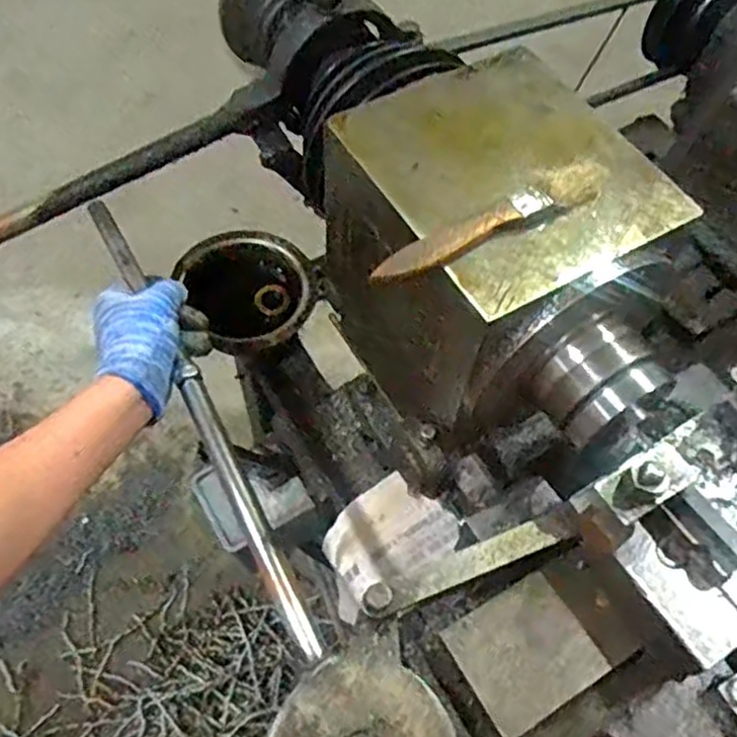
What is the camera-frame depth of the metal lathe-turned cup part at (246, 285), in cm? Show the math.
Edge pixels: (220, 233), (285, 342)
Physical size parallel to the image plane: about 12.4 cm
Apparent size = sqrt((285 - 220)^2 + (342 - 233)^2) = 127 px
Focal length: about 700 px
Distance = focal length * physical size / apparent size = 700 * 12.4 / 127 = 68.3 cm
